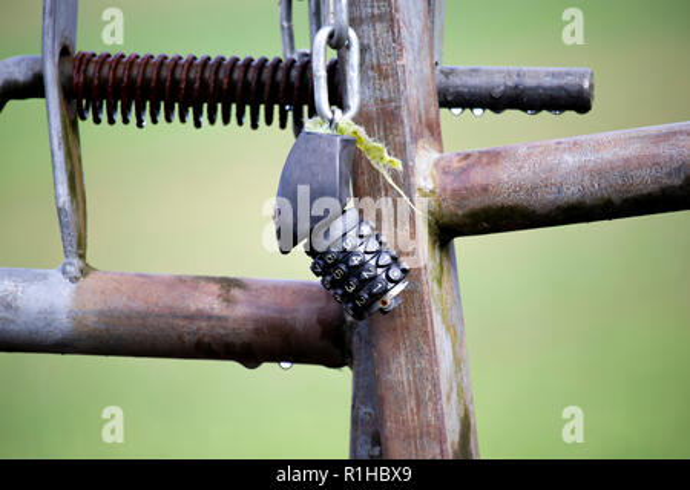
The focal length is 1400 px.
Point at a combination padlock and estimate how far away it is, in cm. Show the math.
Pixel: (335, 227)
Edge pixels: (295, 143), (382, 313)
Size in the image = sqrt((382 - 295)**2 + (313 - 143)**2) = 191 px
Real size ~ 8.2 cm
Depth = focal length * real size / size in the image = 1400 * 8.2 / 191 = 60.1 cm
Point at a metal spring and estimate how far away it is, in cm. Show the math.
Pixel: (195, 89)
Edge pixels: (72, 86), (339, 89)
Size in the image = sqrt((339 - 72)**2 + (89 - 86)**2) = 267 px
Real size ~ 13.6 cm
Depth = focal length * real size / size in the image = 1400 * 13.6 / 267 = 71.3 cm
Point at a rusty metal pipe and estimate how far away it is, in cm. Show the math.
Pixel: (515, 88)
Edge pixels: (436, 84), (592, 91)
Size in the image = sqrt((592 - 436)**2 + (91 - 84)**2) = 156 px
Real size ~ 8.6 cm
Depth = focal length * real size / size in the image = 1400 * 8.6 / 156 = 77.2 cm
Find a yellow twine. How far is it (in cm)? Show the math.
Pixel: (365, 147)
Edge pixels: (318, 117), (420, 212)
Size in the image = sqrt((420 - 318)**2 + (212 - 117)**2) = 139 px
Real size ~ 6.2 cm
Depth = focal length * real size / size in the image = 1400 * 6.2 / 139 = 62.4 cm
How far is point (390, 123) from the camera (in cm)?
62.8
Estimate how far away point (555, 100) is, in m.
0.769
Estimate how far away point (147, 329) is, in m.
0.690
